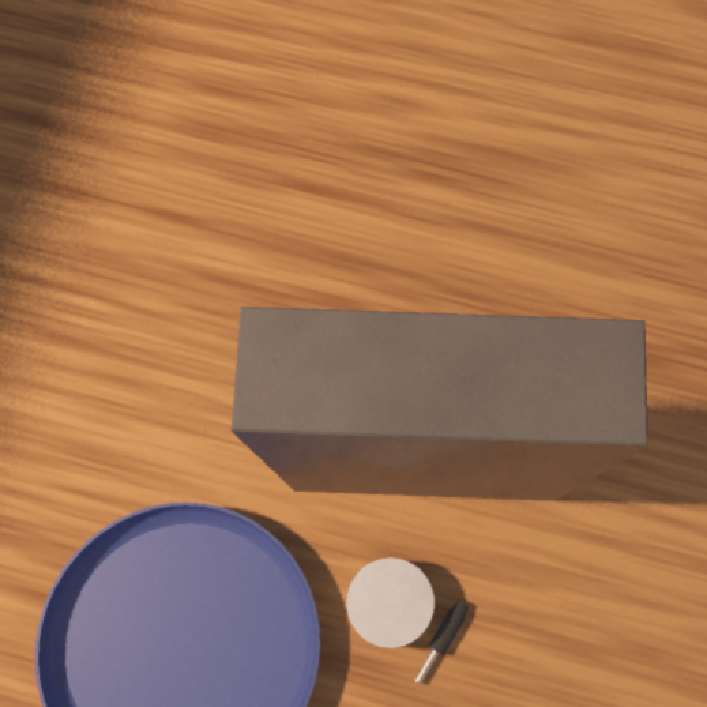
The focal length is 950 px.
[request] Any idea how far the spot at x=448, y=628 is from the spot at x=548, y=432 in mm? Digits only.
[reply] 194
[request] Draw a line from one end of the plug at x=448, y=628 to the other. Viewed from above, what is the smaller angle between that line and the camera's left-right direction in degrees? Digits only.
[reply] 58
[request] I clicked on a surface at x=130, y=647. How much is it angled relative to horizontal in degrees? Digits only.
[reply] 0
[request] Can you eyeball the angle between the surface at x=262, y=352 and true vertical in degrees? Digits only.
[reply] 90
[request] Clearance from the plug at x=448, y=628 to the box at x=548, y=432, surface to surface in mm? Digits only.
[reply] 51
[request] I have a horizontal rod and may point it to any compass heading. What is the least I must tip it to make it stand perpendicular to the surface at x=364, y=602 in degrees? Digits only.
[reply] 90
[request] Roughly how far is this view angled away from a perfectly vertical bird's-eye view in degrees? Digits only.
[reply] 14
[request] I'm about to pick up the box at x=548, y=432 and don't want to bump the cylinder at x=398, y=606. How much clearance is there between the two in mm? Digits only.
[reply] 32
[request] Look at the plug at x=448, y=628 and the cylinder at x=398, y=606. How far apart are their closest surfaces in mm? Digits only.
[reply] 6
